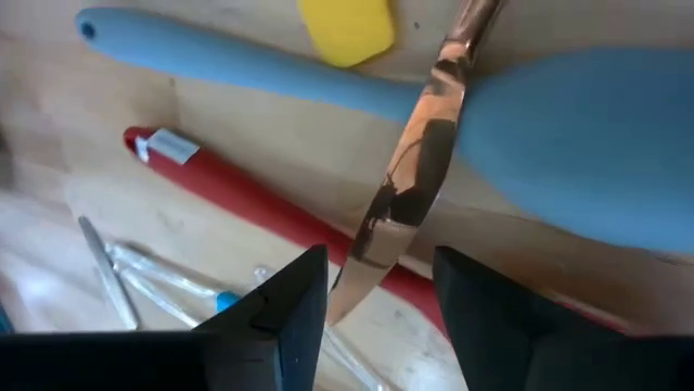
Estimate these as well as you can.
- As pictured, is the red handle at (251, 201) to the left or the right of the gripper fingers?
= left
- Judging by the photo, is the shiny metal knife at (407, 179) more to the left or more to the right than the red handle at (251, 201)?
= right
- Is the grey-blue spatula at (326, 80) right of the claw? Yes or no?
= No
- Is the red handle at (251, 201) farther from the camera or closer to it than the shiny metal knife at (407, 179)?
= farther
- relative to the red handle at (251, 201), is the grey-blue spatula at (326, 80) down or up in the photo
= up
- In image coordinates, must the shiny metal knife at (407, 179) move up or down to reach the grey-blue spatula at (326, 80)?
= up
